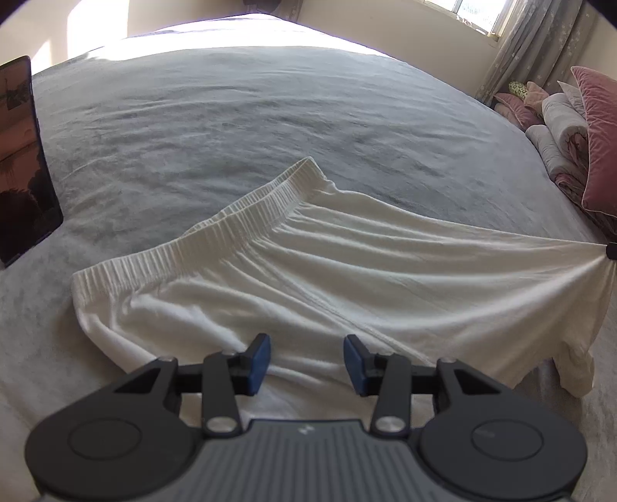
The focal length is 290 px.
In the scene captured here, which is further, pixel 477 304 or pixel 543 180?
pixel 543 180

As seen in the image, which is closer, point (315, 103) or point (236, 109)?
point (236, 109)

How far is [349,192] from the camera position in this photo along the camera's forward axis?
25.0cm

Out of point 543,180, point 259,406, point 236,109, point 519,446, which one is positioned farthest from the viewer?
point 543,180

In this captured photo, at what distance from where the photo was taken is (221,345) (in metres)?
0.155

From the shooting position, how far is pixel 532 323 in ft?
0.557

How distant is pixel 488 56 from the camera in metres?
1.414

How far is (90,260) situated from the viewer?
0.552ft

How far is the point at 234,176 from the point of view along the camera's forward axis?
253 millimetres

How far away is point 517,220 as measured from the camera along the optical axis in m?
0.373

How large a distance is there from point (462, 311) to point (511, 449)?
0.163 m

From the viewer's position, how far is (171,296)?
0.532 ft

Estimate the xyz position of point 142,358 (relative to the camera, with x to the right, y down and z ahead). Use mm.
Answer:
(-89, 47, 134)

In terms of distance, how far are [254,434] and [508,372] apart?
210mm

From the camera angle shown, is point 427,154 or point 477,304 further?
point 427,154

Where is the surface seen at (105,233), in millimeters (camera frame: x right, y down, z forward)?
(-157, -31, 184)

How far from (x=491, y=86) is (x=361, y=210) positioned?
7.482ft

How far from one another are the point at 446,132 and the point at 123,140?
1.930 ft

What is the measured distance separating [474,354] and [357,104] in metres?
0.454

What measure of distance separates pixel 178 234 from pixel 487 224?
1.189 ft

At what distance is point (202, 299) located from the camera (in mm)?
168

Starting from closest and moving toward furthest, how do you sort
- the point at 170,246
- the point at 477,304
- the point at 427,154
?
1. the point at 170,246
2. the point at 477,304
3. the point at 427,154

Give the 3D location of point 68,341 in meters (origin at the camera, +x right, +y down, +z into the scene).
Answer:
(-0.150, 0.044, 0.132)
